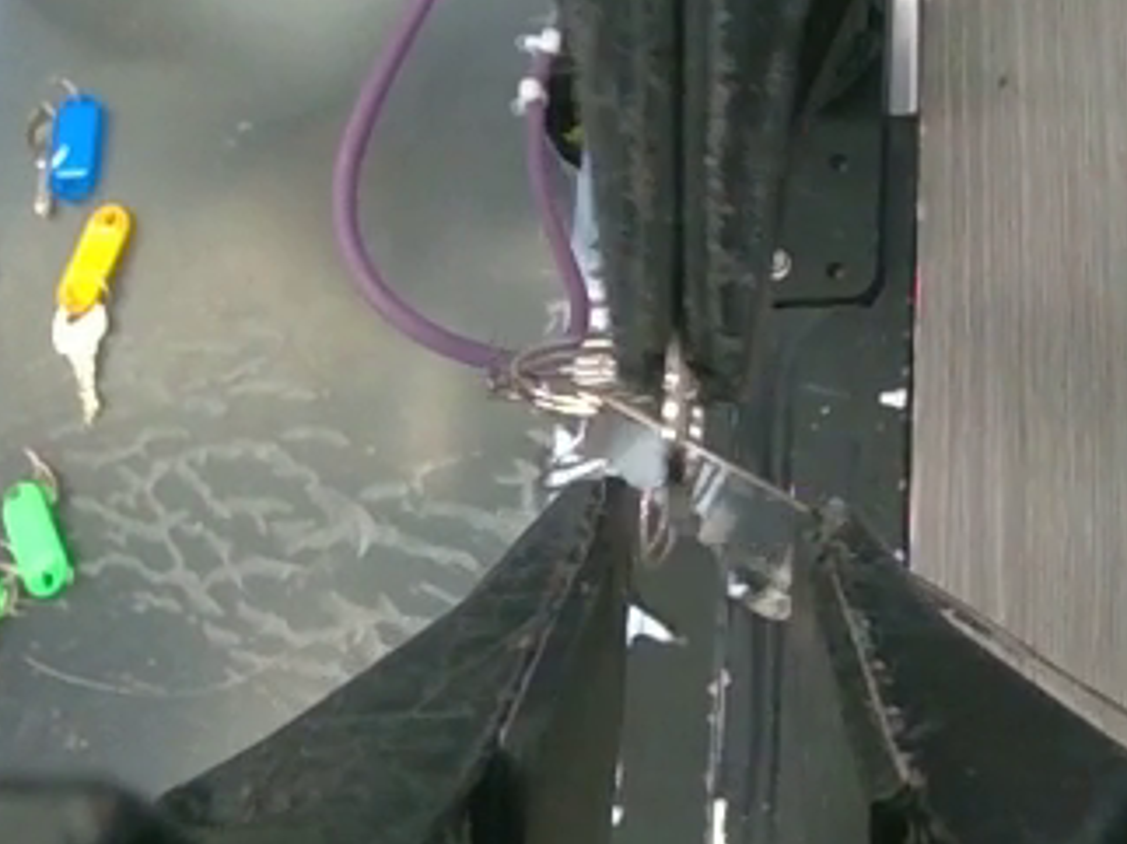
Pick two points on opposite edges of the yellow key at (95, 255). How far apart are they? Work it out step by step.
Physical span ≈ 4.8 cm
Edges: (72, 312), (117, 206)
Apparent span = √((117 - 72)² + (312 - 206)²) = 115 px
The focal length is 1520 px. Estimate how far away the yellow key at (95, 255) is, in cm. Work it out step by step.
Depth = focal length × physical span / apparent span = 1520 × 4.8 / 115 = 63.4 cm
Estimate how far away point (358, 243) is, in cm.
59.2
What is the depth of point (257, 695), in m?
0.549
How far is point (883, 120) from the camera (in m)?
0.532
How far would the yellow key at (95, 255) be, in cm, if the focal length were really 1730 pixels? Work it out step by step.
Depth = focal length × physical span / apparent span = 1730 × 4.8 / 115 = 72.2 cm
